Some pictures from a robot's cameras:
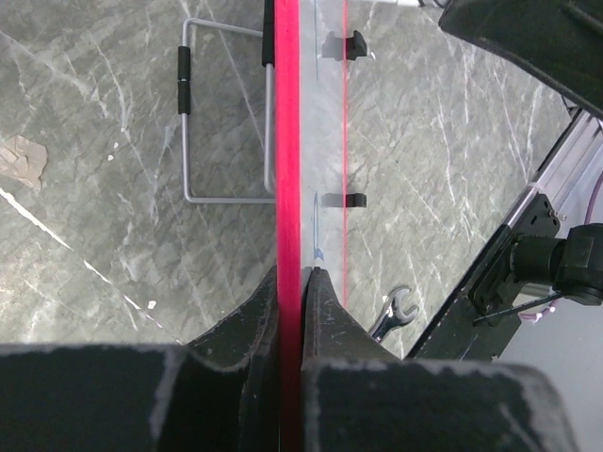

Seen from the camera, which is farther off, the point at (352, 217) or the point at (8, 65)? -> point at (352, 217)
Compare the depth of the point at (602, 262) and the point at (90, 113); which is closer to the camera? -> point at (90, 113)
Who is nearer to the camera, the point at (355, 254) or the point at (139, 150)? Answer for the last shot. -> point at (139, 150)
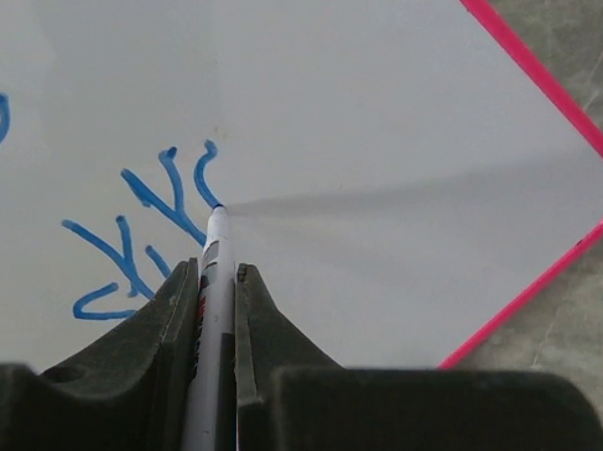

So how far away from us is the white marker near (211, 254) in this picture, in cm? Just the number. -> 15.0
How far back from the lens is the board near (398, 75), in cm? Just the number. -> 17.8
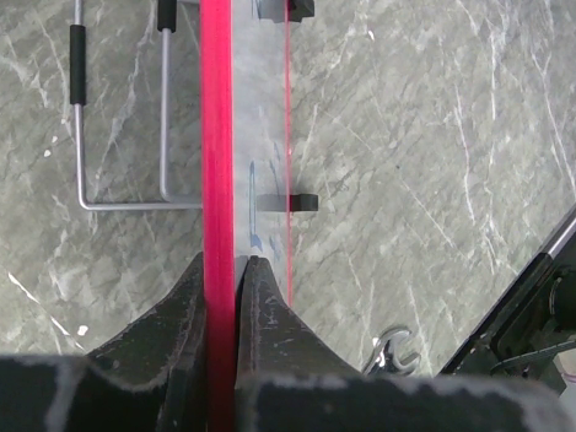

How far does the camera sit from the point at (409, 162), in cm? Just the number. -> 47.7
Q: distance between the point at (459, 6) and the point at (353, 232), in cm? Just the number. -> 24.0
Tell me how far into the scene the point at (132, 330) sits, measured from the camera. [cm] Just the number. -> 9.0
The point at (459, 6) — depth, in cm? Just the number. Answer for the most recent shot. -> 49.9
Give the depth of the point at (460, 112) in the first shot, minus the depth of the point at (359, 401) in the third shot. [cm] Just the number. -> 45.9
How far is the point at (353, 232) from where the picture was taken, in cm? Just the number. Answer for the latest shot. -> 45.2
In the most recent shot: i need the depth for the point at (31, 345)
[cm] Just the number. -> 34.0
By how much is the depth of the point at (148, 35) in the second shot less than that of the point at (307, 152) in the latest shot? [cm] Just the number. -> 27.7
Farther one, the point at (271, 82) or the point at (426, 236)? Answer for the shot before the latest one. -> point at (426, 236)
